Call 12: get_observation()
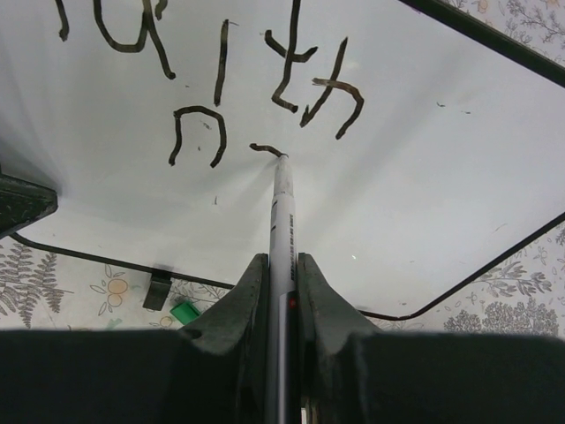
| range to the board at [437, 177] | 0.20 meters |
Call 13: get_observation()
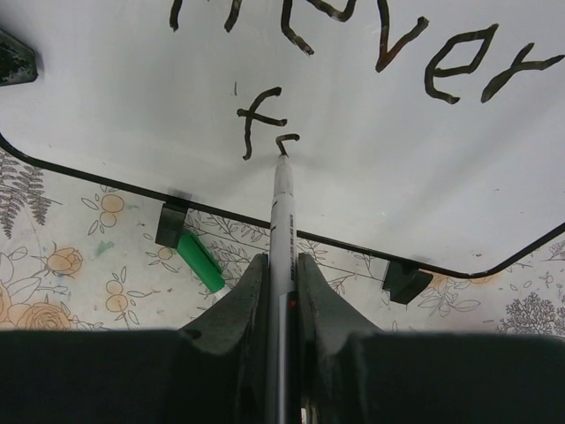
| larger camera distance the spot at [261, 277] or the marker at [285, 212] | The marker at [285, 212] |
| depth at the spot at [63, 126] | 0.18 meters |
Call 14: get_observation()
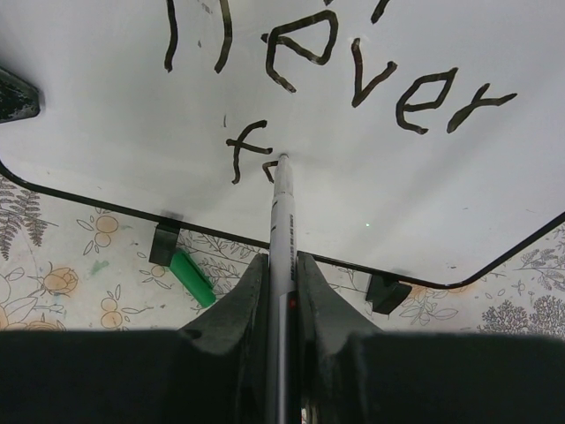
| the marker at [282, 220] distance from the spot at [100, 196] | 0.13 meters |
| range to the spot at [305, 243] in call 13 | 0.25 meters |
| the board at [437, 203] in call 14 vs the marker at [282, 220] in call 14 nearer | The marker |
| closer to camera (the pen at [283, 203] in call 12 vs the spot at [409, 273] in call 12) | The pen at [283, 203] in call 12 |
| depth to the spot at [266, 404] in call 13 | 0.09 meters |
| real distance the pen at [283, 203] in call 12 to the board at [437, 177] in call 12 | 0.09 meters |
